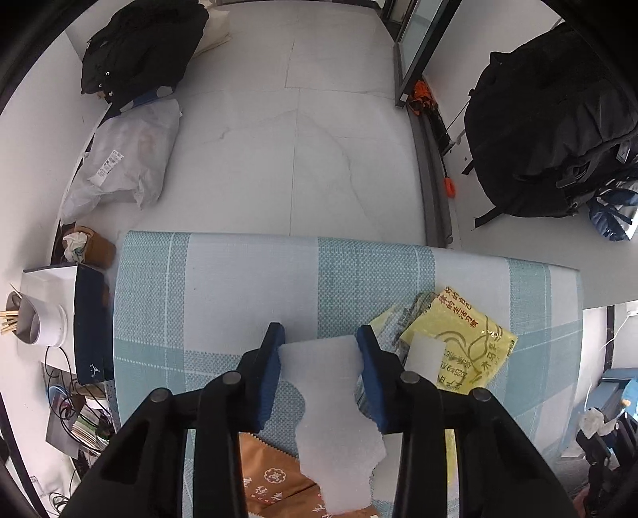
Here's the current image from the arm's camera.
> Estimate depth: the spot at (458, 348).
approximately 119 mm
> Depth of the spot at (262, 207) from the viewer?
approximately 583 mm
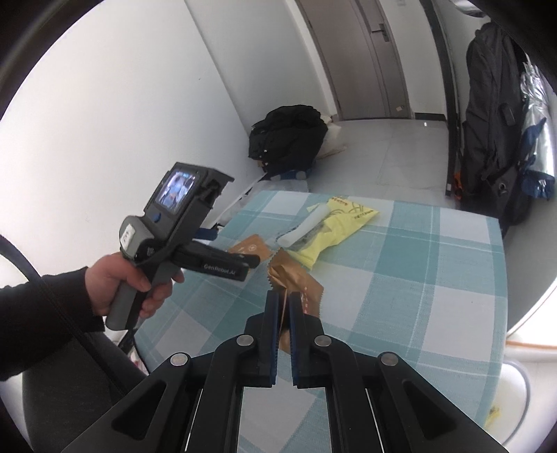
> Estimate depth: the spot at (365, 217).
approximately 263 mm
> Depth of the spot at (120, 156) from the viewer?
approximately 671 mm
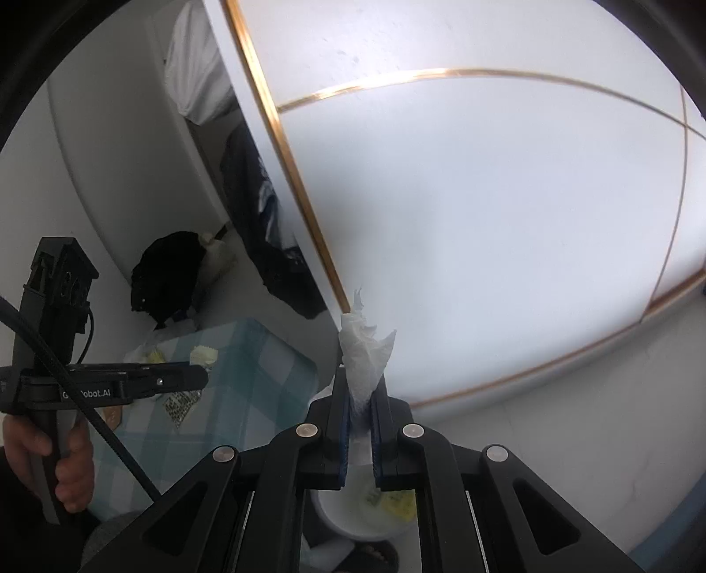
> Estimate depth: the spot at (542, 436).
approximately 468 mm
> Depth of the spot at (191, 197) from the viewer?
approximately 1871 mm
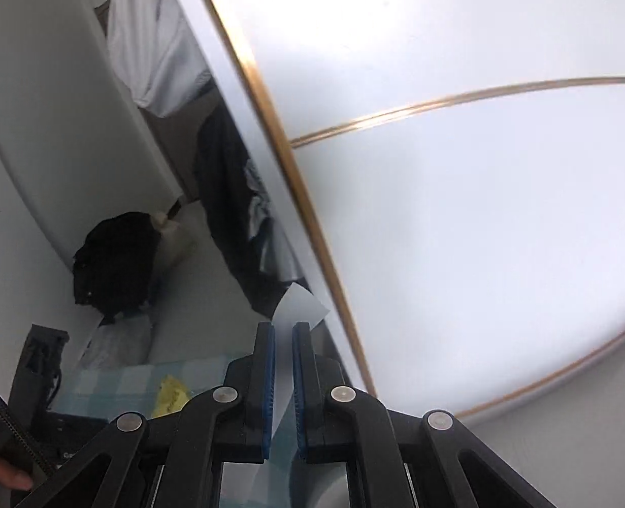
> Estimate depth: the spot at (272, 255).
approximately 402 mm
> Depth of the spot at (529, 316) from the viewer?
approximately 343 mm
